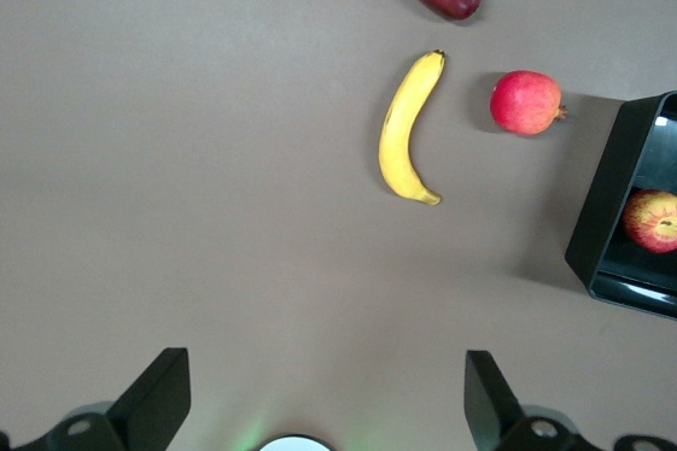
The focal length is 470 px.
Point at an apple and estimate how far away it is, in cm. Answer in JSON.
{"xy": [657, 217], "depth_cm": 54.1}
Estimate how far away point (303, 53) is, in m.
0.596
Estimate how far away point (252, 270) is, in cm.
66.2
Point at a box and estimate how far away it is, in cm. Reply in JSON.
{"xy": [672, 141], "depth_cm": 58.7}
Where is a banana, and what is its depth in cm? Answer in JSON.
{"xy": [398, 174], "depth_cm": 58.5}
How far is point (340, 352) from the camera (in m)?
0.679
